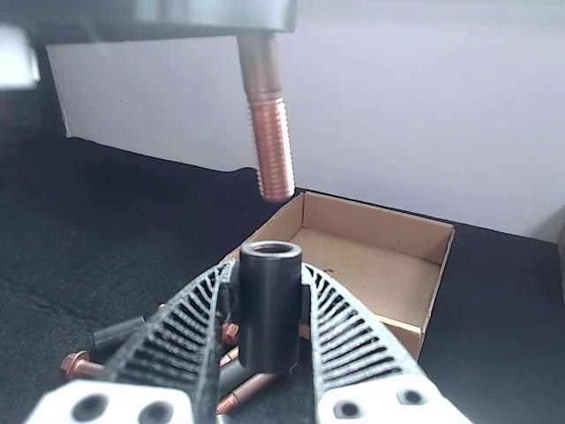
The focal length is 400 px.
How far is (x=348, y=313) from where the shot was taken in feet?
0.341

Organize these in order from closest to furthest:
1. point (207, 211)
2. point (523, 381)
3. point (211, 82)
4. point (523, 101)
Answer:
point (523, 381) < point (523, 101) < point (207, 211) < point (211, 82)

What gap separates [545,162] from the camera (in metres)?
0.409

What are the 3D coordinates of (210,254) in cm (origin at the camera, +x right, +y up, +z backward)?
(-8.3, -4.3, -40.0)

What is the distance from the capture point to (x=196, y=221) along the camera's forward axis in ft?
1.502

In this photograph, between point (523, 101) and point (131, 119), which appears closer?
point (523, 101)

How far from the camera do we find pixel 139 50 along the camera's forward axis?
1.907 ft

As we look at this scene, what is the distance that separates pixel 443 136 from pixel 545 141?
97 millimetres

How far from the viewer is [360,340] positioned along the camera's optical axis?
0.094m

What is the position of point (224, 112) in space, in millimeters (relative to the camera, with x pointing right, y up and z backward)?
(-96, 140, -559)

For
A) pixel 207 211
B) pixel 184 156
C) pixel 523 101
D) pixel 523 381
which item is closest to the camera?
pixel 523 381

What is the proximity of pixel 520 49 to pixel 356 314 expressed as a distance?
38.4 centimetres

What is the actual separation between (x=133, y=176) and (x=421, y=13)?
0.418 metres

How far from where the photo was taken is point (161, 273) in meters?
0.369

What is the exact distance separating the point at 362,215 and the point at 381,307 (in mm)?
106

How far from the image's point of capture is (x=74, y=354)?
0.266 m

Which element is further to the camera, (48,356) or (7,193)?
(7,193)

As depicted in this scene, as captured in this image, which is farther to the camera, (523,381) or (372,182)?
(372,182)

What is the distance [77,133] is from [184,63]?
0.296m

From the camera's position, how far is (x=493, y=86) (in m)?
0.401

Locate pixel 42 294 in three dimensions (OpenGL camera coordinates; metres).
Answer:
(-0.211, -0.069, -0.337)

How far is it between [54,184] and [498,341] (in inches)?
21.40

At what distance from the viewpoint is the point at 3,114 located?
0.638 meters
